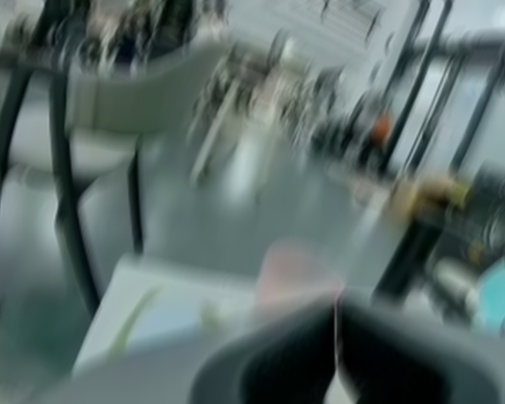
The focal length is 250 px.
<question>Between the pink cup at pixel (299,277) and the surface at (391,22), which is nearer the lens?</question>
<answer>the pink cup at pixel (299,277)</answer>
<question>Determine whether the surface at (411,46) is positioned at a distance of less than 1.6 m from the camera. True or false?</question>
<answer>false</answer>
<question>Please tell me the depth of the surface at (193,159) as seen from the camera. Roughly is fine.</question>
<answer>roughly 2.2 m</answer>
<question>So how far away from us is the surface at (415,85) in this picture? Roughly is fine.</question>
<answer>roughly 3.4 m</answer>
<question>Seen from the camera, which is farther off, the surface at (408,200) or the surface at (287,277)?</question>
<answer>the surface at (408,200)</answer>
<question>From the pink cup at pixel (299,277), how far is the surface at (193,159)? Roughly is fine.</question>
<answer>roughly 2.0 m</answer>
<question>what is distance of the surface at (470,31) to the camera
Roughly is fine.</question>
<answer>roughly 2.4 m</answer>
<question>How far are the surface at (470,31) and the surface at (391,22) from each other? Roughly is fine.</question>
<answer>roughly 2.2 m</answer>
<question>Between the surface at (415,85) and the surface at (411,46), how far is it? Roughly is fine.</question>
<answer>roughly 1.2 m</answer>
